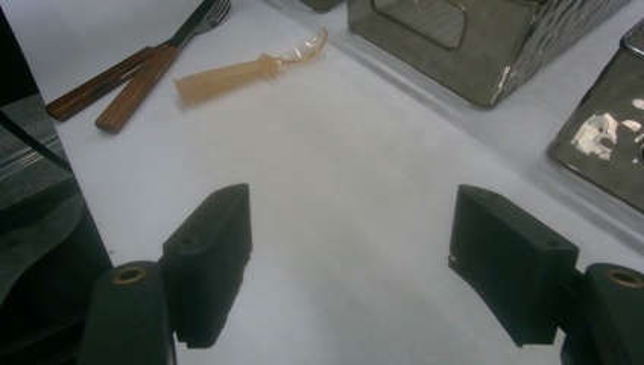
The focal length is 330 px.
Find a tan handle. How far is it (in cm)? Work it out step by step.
Position in the image: (207, 84)
Edge pixels: (179, 93), (277, 61)
Size in the image = sqrt((277 - 179)^2 + (93 - 61)^2) = 103 px
Physical size ≈ 8.1 cm
Distance = focal length * physical size / size in the image = 330 * 8.1 / 103 = 26.0 cm
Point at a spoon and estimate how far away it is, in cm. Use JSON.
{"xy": [63, 108], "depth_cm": 25.4}
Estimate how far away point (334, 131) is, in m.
0.23
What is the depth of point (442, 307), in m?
0.16
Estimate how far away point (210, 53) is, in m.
0.29
